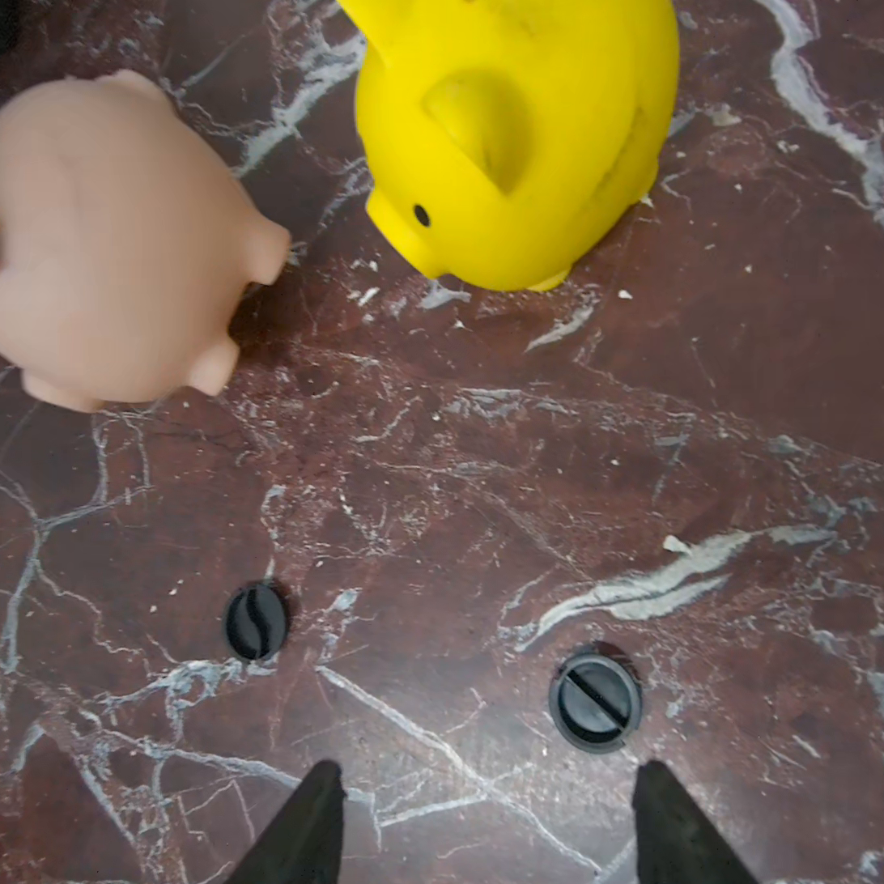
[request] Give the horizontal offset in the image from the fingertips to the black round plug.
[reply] right by 4.3 centimetres
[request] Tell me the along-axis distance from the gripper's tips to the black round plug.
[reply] ~9.5 centimetres
